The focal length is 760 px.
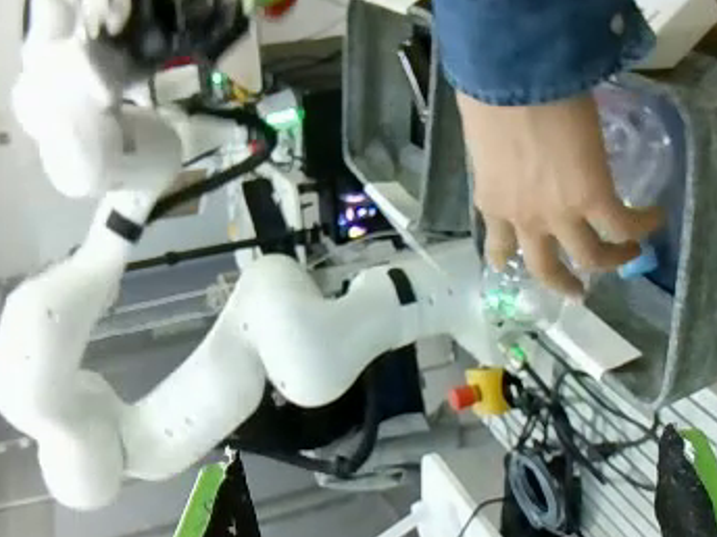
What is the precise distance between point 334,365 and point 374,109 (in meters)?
0.34

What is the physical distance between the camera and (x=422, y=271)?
1035 mm

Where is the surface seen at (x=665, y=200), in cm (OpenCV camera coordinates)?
(23.1, -5.2, 53.6)

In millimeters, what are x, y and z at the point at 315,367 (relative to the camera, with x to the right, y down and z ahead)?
(-56, 128, 973)

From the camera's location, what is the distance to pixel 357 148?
0.97 m

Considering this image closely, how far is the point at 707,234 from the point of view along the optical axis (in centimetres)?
41.2

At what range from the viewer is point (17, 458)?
12.822ft

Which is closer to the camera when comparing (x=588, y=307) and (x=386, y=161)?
(x=588, y=307)

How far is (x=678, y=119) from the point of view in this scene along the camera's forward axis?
1.668ft

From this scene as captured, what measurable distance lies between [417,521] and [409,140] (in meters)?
0.79

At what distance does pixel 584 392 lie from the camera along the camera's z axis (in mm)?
969

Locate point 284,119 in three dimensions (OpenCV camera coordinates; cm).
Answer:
(-20.0, -39.5, 198.2)

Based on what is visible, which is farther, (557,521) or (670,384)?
(557,521)

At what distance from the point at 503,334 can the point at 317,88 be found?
116.1 cm

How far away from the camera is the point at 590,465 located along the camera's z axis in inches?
38.88

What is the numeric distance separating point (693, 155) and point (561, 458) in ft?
2.45

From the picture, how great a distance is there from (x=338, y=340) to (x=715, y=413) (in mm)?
480

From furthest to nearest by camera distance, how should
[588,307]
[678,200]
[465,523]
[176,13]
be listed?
[465,523] → [176,13] → [588,307] → [678,200]

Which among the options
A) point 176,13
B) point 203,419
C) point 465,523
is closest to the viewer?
point 176,13

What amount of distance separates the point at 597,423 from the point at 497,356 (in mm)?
185

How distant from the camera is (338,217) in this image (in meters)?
2.16

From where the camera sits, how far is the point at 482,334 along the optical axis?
41.50 inches
